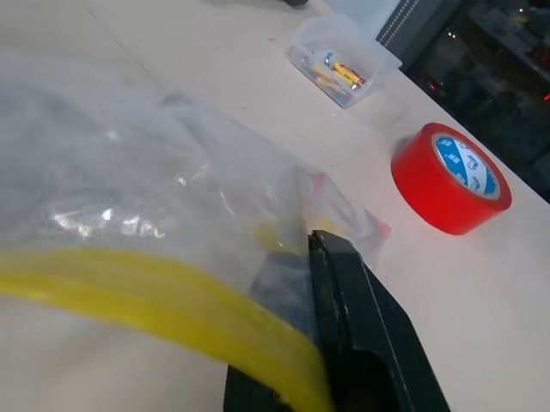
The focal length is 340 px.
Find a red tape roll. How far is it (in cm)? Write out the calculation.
Pixel: (451, 178)
Opposite edges: (410, 139), (485, 220)
Size in pixels = √((485 - 410)² + (220 - 139)²) = 110 px
True size ≈ 10.3 cm
Depth = focal length × true size / size in pixels = 340 × 10.3 / 110 = 31.8 cm
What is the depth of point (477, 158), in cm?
34.6
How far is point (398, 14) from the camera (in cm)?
64.8
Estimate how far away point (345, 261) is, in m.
0.074
